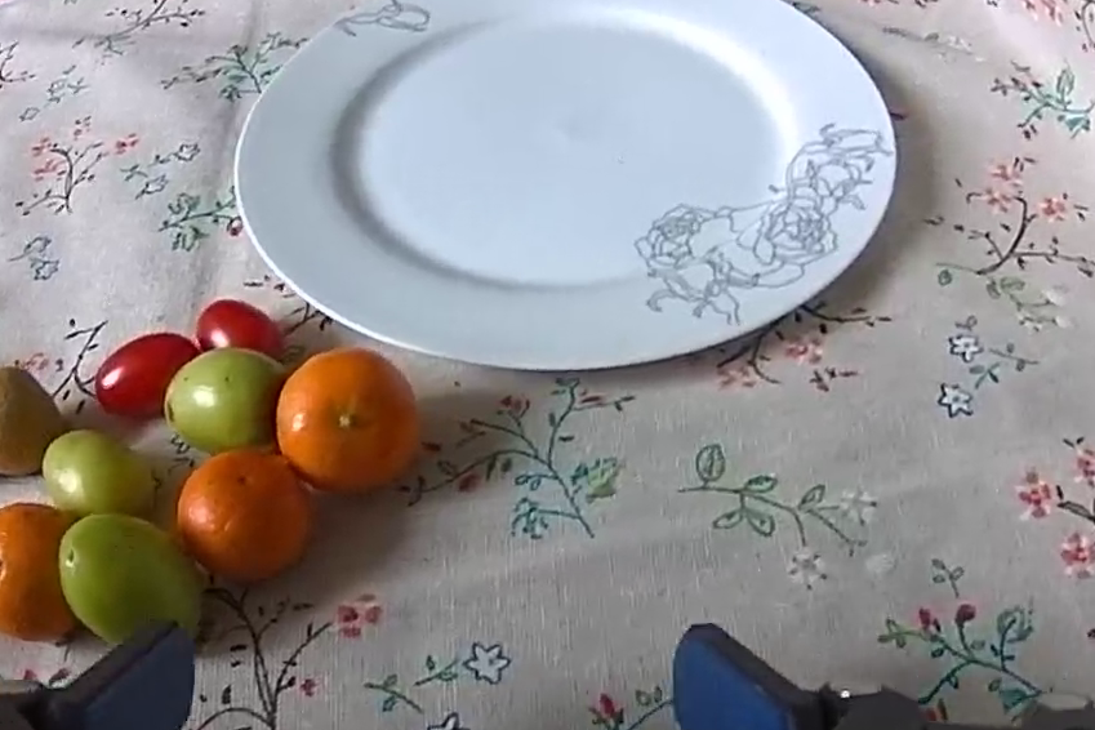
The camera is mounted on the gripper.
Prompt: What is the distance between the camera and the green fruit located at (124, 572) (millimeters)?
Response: 191 millimeters

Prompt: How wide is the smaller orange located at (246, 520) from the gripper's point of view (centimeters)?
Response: 3.0 centimeters

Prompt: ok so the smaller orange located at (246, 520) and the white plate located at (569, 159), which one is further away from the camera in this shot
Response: the white plate

